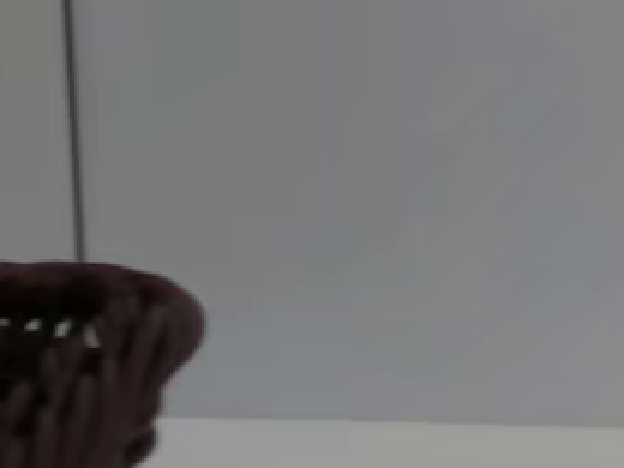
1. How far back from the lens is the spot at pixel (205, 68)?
52.2 cm
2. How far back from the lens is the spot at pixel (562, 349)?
54.1 cm
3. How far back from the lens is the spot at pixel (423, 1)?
50.7 cm
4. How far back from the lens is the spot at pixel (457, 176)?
52.6 cm
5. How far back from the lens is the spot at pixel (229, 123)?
52.8 cm
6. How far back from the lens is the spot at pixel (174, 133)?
53.1 cm
